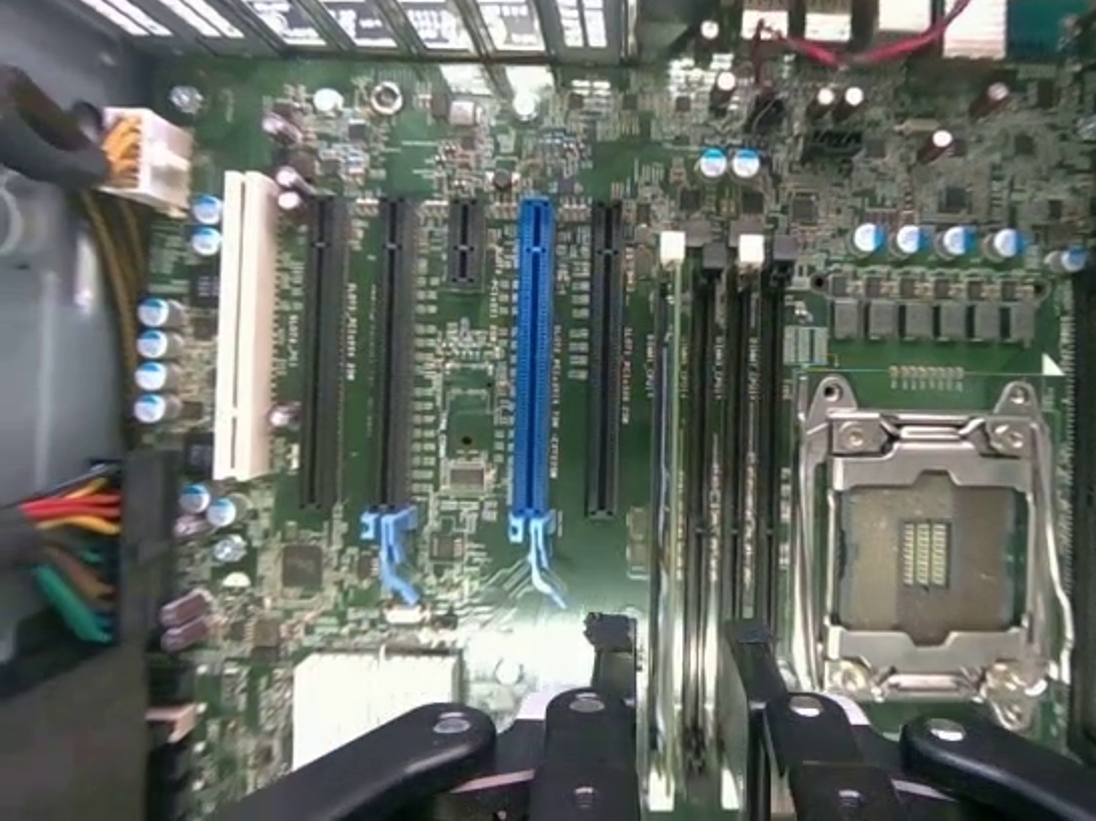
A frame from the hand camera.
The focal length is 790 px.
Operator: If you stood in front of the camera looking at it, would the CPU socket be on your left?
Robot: Yes.
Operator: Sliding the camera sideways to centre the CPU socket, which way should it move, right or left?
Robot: Right.
